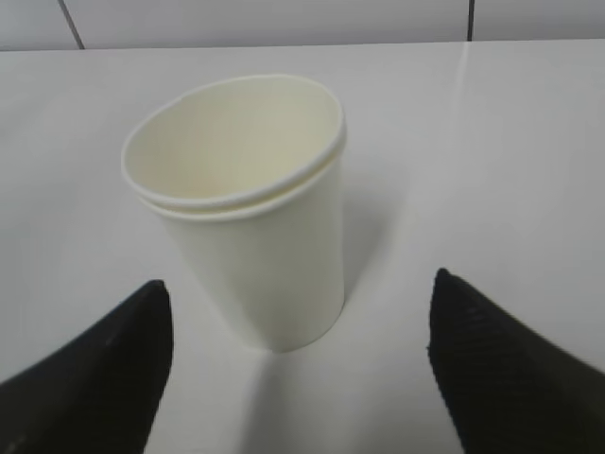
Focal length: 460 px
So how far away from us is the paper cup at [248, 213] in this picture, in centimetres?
12.9 centimetres
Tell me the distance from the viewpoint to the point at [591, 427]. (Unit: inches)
2.4 inches
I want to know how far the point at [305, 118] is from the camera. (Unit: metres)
0.173 metres
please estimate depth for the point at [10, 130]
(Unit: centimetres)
38.3 centimetres
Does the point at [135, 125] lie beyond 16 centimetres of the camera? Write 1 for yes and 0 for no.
1
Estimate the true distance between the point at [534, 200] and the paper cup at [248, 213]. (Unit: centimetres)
16.0 centimetres
